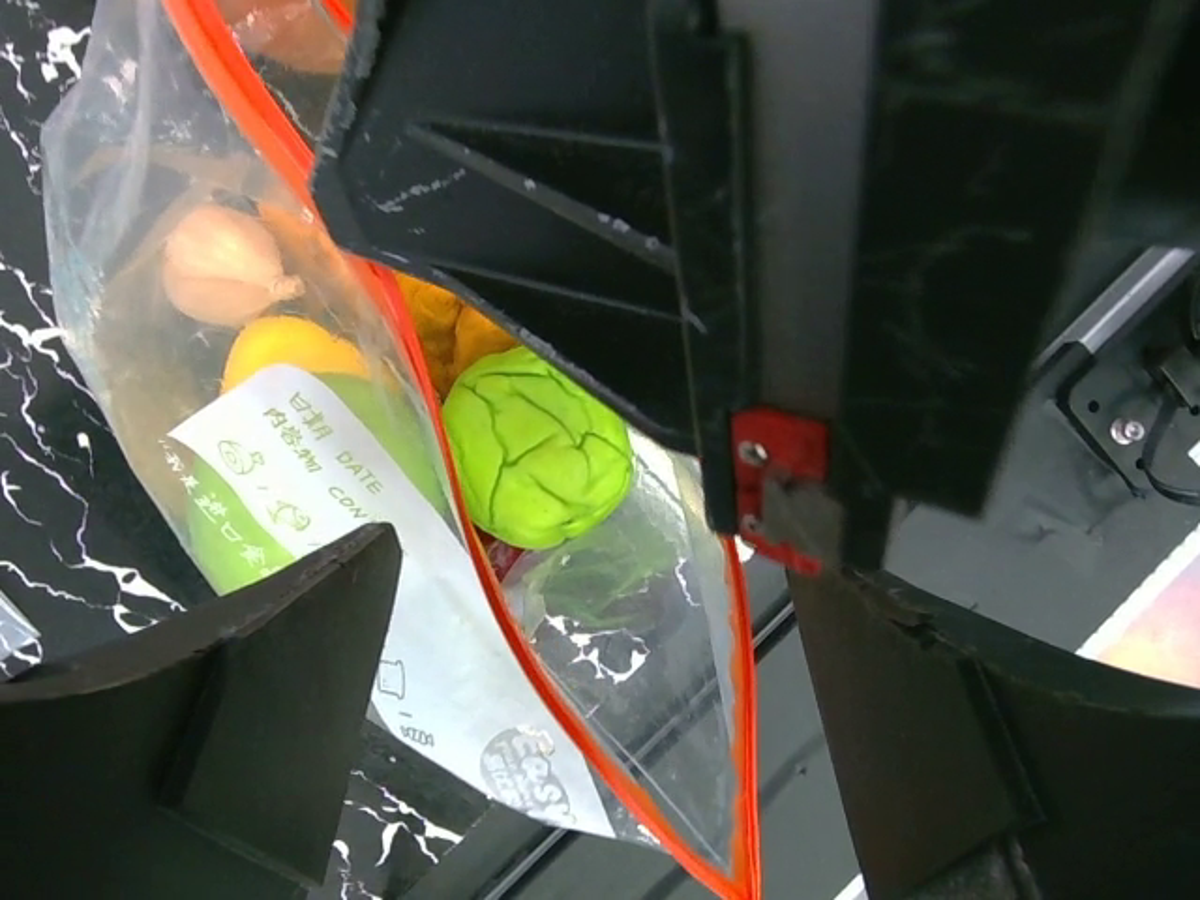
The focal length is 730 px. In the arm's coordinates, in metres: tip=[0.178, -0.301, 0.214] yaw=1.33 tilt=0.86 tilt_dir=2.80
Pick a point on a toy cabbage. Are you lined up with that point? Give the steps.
Toy cabbage: at (535, 449)
Where the gripper would land if it went straight down: (565, 513)
Offset right in the image ≈ -0.010 m
Offset up in the image ≈ 0.020 m
Image right, in the arm's axes = (cos(yaw), sin(yaw)) = (cos(1.33), sin(1.33)) = (0.238, 0.971)
Image up, in the arm's axes = (-sin(yaw), cos(yaw)) = (-0.971, 0.238)
Move = offset right × image right + offset up × image up = -0.010 × (0.238, 0.971) + 0.020 × (-0.971, 0.238) = (-0.022, -0.005) m
Target = tip + move = (0.178, -0.301) + (-0.022, -0.005) = (0.156, -0.306) m
Distance to move = √((-0.022)² + (-0.005)²) = 0.023 m
Lined up (within 0.02 m)? 0.023 ≥ 0.02, so no
